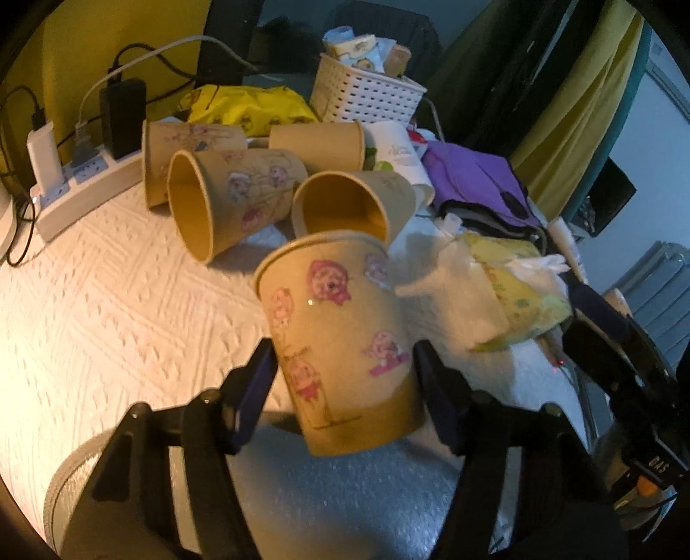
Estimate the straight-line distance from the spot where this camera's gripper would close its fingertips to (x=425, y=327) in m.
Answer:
0.09

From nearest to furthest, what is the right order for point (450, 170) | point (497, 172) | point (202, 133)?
point (202, 133)
point (450, 170)
point (497, 172)

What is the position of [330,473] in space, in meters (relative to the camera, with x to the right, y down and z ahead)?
(-0.007, 0.102, 0.111)

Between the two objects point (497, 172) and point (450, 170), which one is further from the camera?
point (497, 172)

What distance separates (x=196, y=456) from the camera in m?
0.05

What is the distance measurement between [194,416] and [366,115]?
0.28 metres

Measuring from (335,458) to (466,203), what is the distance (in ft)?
0.90

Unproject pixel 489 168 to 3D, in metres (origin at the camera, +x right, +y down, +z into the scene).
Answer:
(0.237, -0.179, 0.353)

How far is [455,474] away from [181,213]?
0.845ft

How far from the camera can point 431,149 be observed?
305 millimetres

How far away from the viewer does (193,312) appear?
5.56 inches

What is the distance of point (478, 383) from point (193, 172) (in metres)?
0.26

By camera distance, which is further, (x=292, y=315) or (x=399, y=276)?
(x=399, y=276)

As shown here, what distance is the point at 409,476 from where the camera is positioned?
119mm

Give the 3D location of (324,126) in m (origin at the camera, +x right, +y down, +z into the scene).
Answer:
(-0.016, -0.132, 0.202)

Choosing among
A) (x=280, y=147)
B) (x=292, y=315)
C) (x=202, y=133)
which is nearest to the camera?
(x=292, y=315)

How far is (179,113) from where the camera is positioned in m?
0.21

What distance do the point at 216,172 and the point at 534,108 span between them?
939mm

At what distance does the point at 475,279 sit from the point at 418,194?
0.310ft

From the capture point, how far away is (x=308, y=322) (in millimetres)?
96

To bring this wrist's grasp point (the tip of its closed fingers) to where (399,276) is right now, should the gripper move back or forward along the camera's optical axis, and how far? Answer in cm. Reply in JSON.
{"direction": "forward", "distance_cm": 8.0}

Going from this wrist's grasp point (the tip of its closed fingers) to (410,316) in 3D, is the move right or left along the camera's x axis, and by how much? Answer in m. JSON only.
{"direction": "right", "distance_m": 0.050}

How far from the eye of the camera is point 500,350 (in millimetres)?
197

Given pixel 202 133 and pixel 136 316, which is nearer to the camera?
pixel 136 316

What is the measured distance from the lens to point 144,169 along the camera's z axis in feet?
0.41

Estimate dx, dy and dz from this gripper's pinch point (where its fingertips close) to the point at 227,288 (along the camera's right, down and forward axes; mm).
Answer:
(-74, -29, 27)

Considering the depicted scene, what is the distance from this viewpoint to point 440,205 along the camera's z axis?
0.27m
